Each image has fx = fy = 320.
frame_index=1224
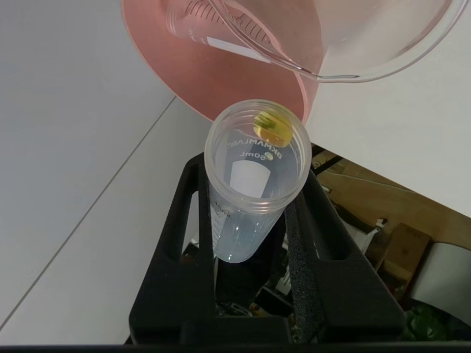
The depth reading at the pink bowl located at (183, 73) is 281 millimeters.
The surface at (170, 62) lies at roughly 272 millimeters from the camera.
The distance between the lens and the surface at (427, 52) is 208 millimeters.
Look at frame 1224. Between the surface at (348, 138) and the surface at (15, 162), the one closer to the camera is the surface at (15, 162).
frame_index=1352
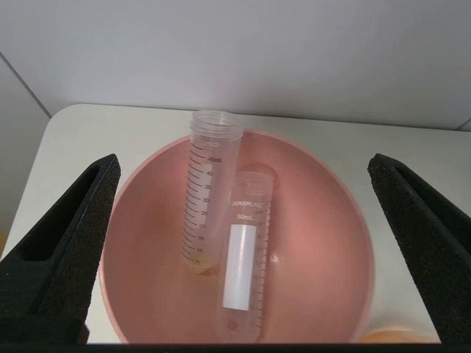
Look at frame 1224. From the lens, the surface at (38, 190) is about 313 millimeters away.
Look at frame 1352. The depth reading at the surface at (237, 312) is 188 millimeters.
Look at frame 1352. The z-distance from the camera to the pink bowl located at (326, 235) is 212 millimeters.
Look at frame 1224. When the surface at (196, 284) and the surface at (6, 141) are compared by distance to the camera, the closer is the surface at (196, 284).
